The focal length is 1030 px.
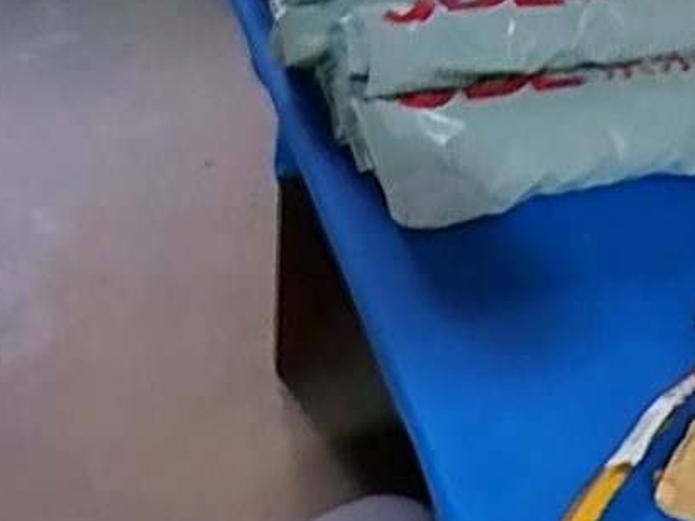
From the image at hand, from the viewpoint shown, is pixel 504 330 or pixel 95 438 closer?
pixel 504 330

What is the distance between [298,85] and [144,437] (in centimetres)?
68.4

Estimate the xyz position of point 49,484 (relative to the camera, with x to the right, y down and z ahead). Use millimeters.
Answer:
(-336, 253, 1143)

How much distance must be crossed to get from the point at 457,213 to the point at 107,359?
0.797 metres

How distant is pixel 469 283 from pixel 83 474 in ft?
2.471

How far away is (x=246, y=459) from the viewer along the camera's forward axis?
1183 mm

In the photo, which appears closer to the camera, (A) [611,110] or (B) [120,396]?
(A) [611,110]

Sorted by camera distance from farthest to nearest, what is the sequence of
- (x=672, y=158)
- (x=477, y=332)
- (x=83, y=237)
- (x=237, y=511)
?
1. (x=83, y=237)
2. (x=237, y=511)
3. (x=672, y=158)
4. (x=477, y=332)

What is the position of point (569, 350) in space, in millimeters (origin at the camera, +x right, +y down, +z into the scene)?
(106, 43, 498)

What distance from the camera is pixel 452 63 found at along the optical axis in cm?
53.7

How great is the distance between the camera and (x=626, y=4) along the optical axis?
1.852ft

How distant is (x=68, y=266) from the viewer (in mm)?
1492

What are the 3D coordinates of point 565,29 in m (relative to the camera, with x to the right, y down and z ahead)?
(0.116, -0.123, 0.554)

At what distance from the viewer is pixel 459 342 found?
50.9 centimetres

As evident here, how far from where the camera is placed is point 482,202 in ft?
1.785

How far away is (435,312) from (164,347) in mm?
793

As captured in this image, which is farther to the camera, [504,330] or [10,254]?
[10,254]

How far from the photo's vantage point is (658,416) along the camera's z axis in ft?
1.550

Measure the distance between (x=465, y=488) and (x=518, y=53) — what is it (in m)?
0.235

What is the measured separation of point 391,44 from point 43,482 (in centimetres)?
80.0

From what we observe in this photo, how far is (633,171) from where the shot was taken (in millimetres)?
561

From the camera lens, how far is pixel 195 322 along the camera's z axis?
1.274 m

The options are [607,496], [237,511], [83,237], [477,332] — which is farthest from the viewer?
[83,237]
